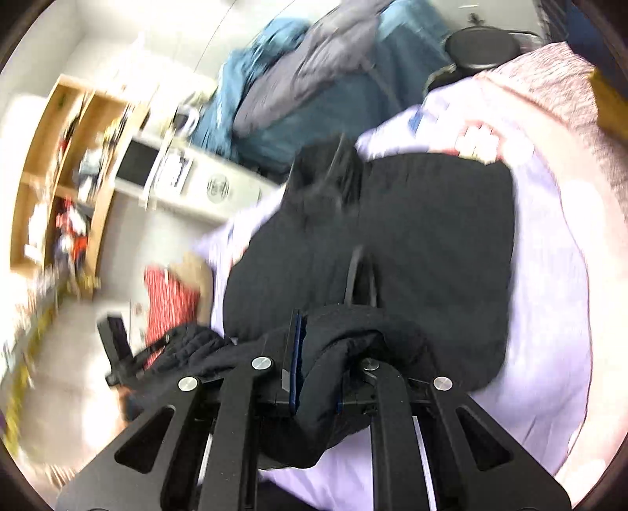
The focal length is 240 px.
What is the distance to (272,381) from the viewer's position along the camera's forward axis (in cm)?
7.8

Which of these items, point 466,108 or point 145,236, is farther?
point 145,236

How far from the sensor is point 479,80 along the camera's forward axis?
24.4cm

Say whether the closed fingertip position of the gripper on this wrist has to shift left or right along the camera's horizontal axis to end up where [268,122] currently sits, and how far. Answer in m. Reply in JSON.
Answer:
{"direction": "left", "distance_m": 0.231}

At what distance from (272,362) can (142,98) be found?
3.031 metres

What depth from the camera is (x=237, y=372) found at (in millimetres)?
77

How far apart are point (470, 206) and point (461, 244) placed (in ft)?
0.140

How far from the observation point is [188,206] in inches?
51.43

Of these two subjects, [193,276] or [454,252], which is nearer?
[454,252]

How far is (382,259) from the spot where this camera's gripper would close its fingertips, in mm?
170

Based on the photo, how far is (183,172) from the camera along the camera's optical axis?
1.257 m

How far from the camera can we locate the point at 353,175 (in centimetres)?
34.8

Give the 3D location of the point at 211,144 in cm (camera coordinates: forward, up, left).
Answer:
(151.4, 80.5, 74.2)

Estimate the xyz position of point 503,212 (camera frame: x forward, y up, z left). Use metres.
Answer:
(0.189, 0.044, -0.195)

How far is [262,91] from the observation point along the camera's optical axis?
1085 mm

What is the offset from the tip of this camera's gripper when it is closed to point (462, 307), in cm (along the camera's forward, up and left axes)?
(7.6, -1.6, -14.7)

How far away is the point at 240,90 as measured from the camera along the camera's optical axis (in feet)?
4.354

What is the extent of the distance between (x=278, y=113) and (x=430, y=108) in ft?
2.709

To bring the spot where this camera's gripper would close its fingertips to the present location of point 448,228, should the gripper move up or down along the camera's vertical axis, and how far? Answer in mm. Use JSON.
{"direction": "up", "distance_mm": 65}

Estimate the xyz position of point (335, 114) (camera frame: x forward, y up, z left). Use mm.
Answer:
(802, 532, -82)

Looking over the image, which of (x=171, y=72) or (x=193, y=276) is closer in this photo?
(x=193, y=276)

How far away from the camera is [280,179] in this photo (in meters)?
1.974

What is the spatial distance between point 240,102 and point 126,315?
1777 mm

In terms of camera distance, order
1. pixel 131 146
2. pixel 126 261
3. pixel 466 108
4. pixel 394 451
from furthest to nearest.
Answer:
pixel 126 261 > pixel 131 146 > pixel 466 108 > pixel 394 451

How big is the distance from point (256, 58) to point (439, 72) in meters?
1.199

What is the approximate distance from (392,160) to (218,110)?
1536mm

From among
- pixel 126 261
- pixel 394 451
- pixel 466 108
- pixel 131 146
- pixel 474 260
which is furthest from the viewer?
pixel 126 261
